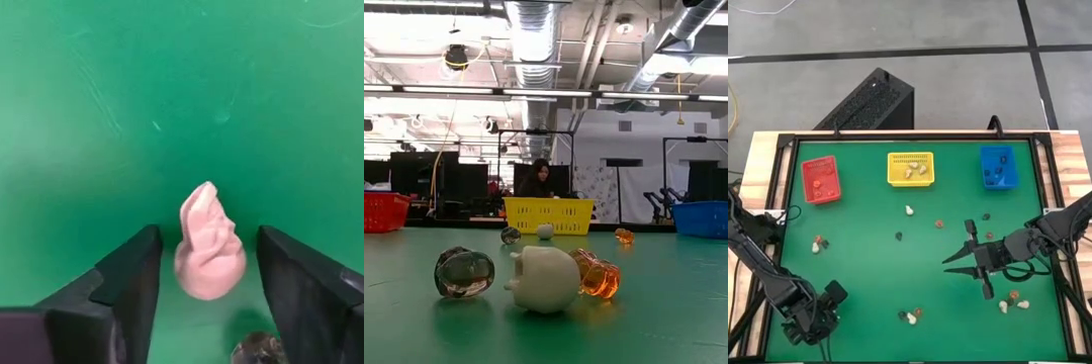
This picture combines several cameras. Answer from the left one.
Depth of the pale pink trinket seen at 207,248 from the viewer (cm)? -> Approximately 9.6 centimeters.
